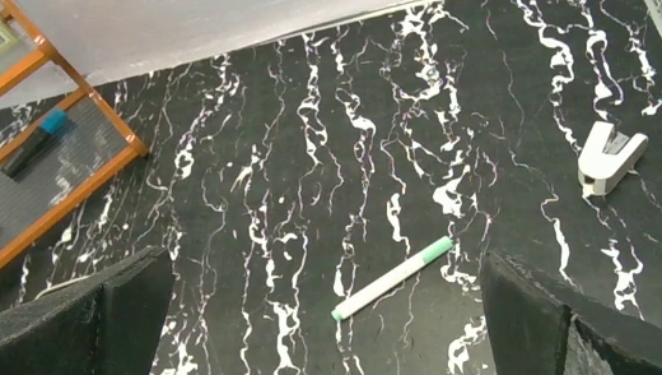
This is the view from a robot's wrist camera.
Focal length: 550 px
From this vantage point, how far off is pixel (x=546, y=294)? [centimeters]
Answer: It's roughly 10.3 cm from the lens.
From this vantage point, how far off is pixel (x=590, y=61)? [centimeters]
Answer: It's roughly 55.7 cm from the lens.
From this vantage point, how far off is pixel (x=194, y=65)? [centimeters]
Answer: It's roughly 76.0 cm from the lens.
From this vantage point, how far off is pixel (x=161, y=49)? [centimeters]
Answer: It's roughly 77.8 cm from the lens.
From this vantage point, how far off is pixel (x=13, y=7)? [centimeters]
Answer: It's roughly 60.8 cm from the lens.
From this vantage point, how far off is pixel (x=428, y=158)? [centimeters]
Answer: It's roughly 55.3 cm from the lens.
